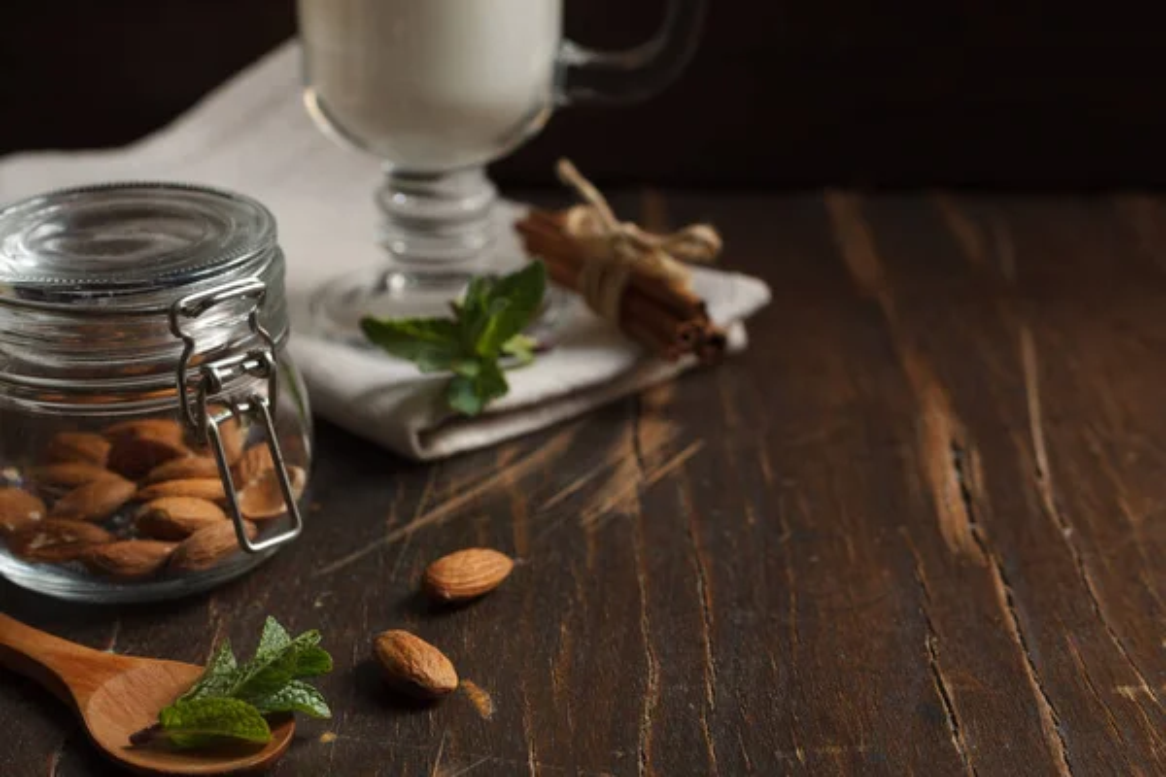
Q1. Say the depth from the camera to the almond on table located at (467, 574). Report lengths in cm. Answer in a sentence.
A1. It's about 60.6 cm away.

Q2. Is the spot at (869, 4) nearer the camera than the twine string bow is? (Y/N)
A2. N

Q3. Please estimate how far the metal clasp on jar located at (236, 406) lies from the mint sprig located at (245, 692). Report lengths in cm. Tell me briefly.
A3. Approximately 7.8 cm.

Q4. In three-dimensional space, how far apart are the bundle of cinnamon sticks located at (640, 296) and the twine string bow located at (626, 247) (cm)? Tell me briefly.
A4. 1.6 cm or so.

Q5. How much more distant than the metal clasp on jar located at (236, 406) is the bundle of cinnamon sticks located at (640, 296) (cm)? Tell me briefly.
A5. About 13.4 cm.

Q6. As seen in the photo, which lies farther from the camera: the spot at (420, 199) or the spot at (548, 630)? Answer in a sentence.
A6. I think the spot at (420, 199).

